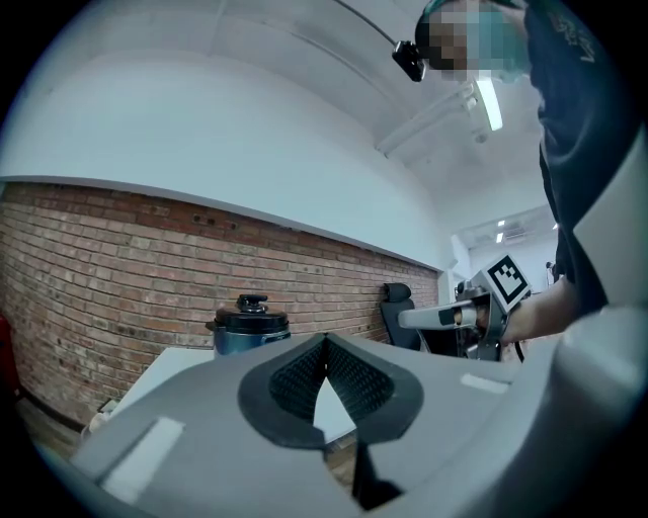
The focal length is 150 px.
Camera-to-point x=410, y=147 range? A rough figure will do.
178 cm
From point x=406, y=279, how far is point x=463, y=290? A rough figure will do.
164 cm
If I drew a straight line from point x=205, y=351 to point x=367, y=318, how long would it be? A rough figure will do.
109 cm
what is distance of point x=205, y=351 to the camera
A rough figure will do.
53 cm
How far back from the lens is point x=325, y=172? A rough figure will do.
99 cm
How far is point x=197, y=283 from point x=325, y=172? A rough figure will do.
102 cm
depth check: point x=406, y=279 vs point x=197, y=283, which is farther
point x=406, y=279
